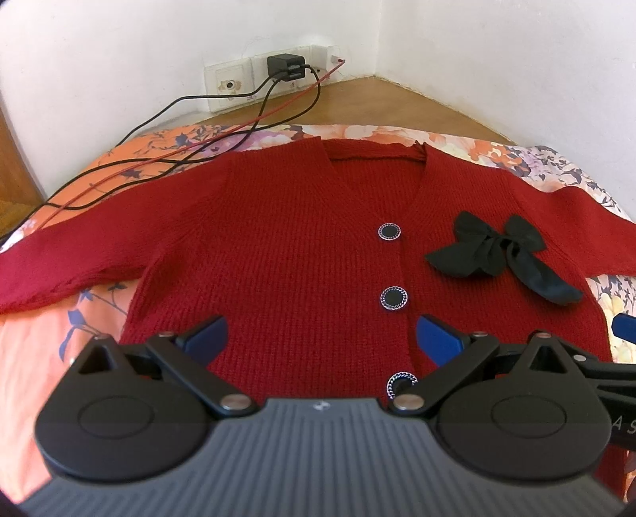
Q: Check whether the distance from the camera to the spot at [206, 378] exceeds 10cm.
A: No.
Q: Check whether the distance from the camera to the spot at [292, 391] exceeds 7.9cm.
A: Yes.
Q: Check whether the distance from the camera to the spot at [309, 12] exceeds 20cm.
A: Yes.
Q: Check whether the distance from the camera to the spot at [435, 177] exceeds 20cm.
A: Yes.
